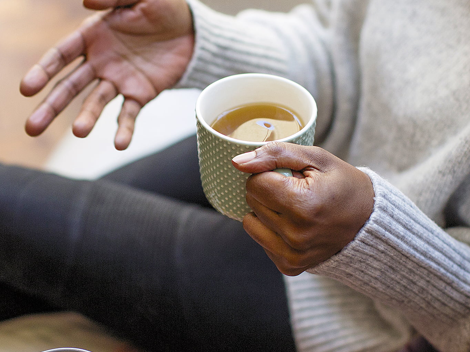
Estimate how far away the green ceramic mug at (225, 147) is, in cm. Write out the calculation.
Endpoints: (241, 74), (241, 221)
Real size ≈ 14.4 cm
Size in the image = 221 − 74 = 147 px
Focal length ≈ 670 px
Distance from the camera = focal length × real size ÷ size in the image = 670 × 14.4 ÷ 147 = 65.6 cm
